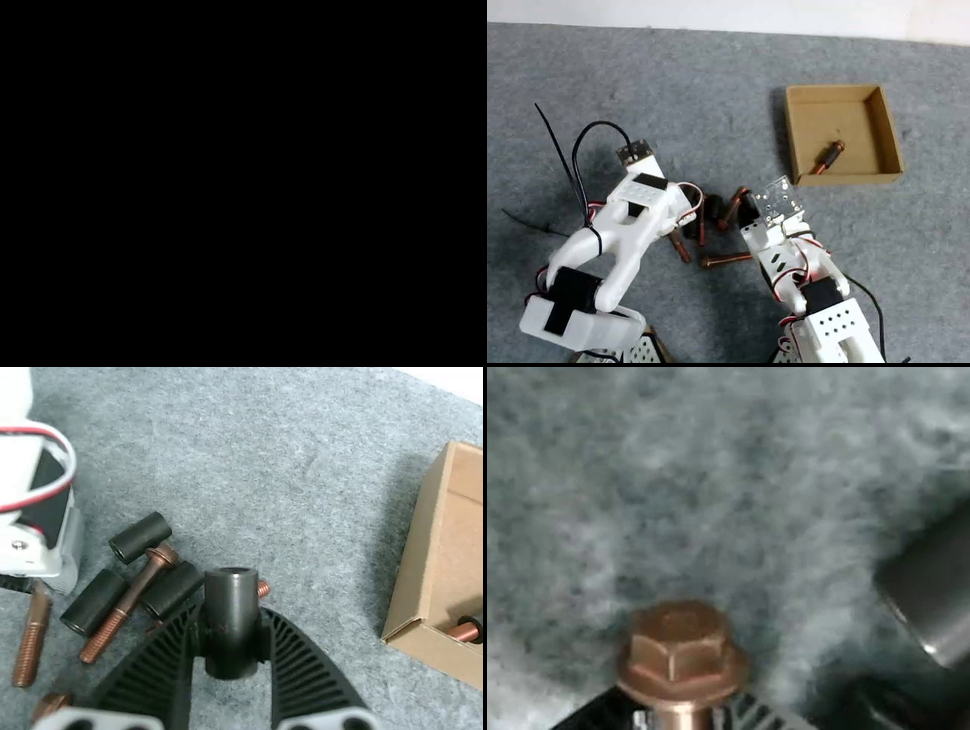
Q1. Find the distance between point (x=783, y=438) and the camera. Answer in centimetres. Round it. Digits only.
A1. 10

Q2. What's the distance from my viewpoint to point (x=488, y=576) (centimetres)? Round it. Digits only.
A2. 11

Q3. Find the depth of point (x=777, y=661). Answer in centimetres. Round it. Digits only.
A3. 11

Q4. So how far away from us is point (x=566, y=506) in this picture (centimetres)? Round it. Digits only.
A4. 10

Q5. distance from point (x=663, y=638) to point (x=783, y=438) (centimetres)? Round it. Digits only.
A5. 3

Q6. For the log: distance between point (x=494, y=669) and point (x=566, y=506) (centimetres)? Round it. Digits only.
A6. 3

Q7. distance point (x=947, y=610) and point (x=777, y=661)
Answer in centimetres. Round it. Digits only.
A7. 3

